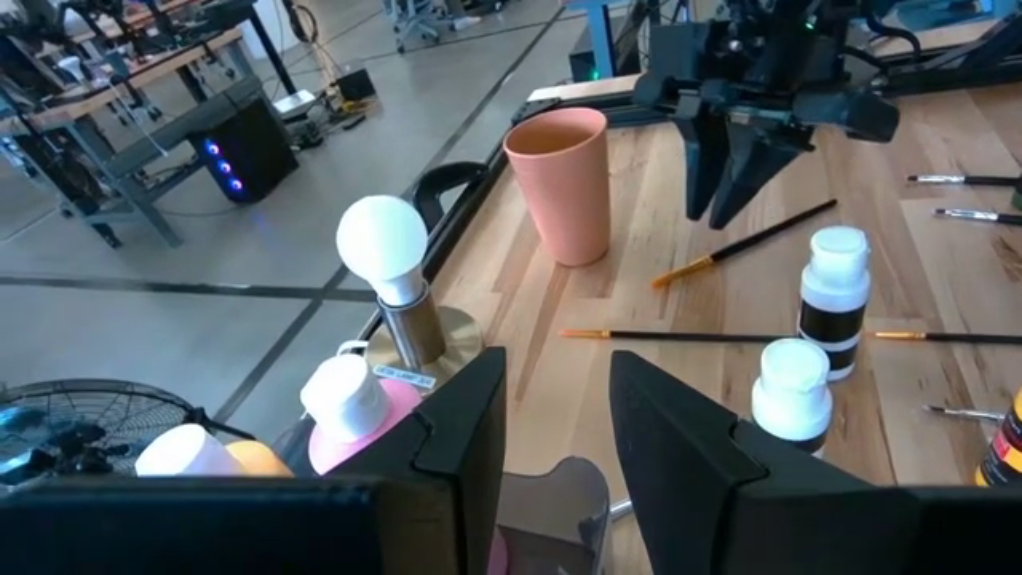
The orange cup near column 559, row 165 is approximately 7 centimeters in width.
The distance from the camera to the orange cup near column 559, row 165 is 40 centimeters.
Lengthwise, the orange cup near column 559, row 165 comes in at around 13 centimeters.
